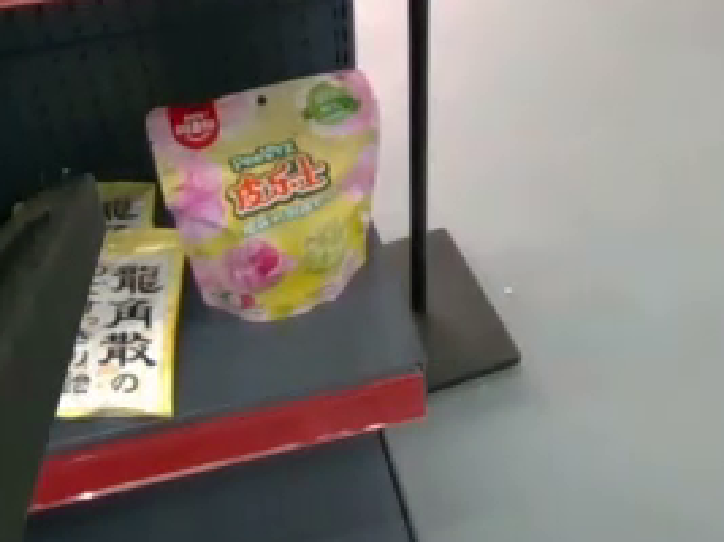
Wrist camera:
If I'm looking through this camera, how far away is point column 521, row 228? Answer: 157.1 centimeters.
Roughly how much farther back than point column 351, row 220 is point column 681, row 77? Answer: 111.2 centimeters.
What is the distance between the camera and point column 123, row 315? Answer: 74.1 centimeters.
